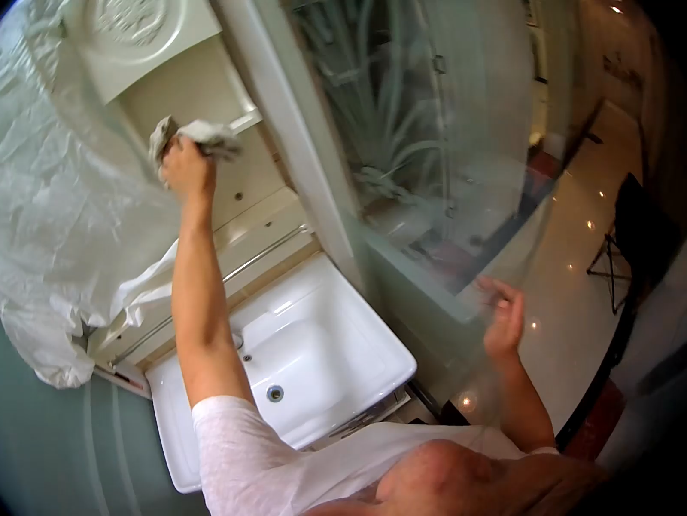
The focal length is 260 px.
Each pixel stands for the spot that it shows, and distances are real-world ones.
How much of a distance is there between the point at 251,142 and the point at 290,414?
80.7 cm

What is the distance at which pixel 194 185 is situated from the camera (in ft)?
1.08

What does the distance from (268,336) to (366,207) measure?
20.99 inches

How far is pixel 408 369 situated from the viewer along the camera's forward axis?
0.59m

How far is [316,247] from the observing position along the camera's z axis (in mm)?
849

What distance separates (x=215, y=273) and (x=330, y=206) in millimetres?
426

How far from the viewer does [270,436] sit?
0.738 feet

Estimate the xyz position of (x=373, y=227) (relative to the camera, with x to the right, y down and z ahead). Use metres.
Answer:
(0.100, -0.102, 0.868)

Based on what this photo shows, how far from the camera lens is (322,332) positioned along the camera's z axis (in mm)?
791

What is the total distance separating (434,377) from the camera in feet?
3.60

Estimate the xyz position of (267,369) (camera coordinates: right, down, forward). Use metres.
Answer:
(-0.257, 0.385, 0.823)

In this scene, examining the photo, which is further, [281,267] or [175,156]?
[281,267]

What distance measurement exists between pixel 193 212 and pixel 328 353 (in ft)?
1.97

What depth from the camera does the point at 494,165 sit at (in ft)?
4.37

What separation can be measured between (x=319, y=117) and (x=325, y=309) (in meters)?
0.55

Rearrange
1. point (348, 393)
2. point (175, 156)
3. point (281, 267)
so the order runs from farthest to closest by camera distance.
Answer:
point (281, 267)
point (348, 393)
point (175, 156)

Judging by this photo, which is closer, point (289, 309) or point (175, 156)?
point (175, 156)

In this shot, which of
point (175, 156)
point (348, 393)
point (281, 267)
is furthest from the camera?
point (281, 267)

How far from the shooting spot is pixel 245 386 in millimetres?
277

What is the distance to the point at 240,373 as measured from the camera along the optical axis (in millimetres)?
287

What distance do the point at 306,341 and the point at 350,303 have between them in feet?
0.66

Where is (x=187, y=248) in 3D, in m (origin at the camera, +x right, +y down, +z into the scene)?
(-0.213, -0.013, 0.316)
